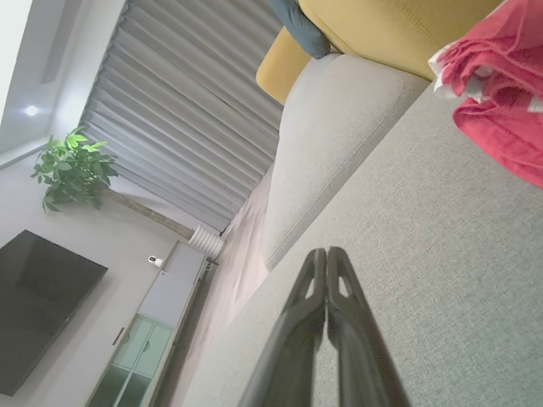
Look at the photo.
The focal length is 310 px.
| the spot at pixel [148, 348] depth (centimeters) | 237 |
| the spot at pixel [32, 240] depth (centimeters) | 290 |
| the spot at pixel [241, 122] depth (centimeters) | 393 |
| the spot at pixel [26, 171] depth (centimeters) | 359 |
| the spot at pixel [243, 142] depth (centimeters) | 404 |
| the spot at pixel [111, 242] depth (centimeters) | 342 |
